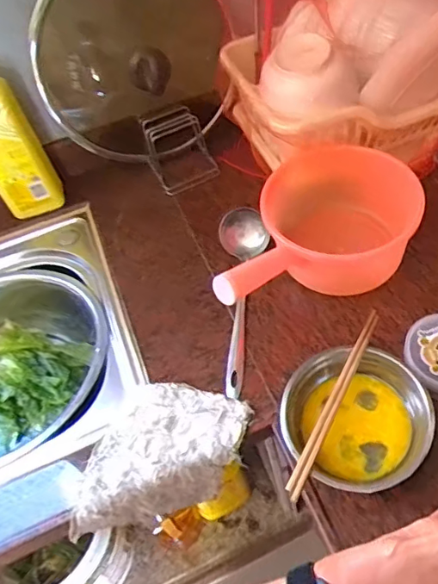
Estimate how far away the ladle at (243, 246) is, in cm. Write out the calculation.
Endpoints: (231, 209), (238, 397)
True size ~ 25.3 cm
Apparent size = sqrt((238 - 231)**2 + (397 - 209)**2) = 188 px
Focal length ~ 530 px
Distance from the camera = focal length * true size / apparent size = 530 * 25.3 / 188 = 71.3 cm
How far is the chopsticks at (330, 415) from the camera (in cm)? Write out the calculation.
Endpoints: (375, 310), (289, 499)
True size ~ 23.0 cm
Apparent size = sqrt((375 - 289)**2 + (499 - 310)**2) = 208 px
Distance from the camera = focal length * true size / apparent size = 530 * 23.0 / 208 = 58.6 cm
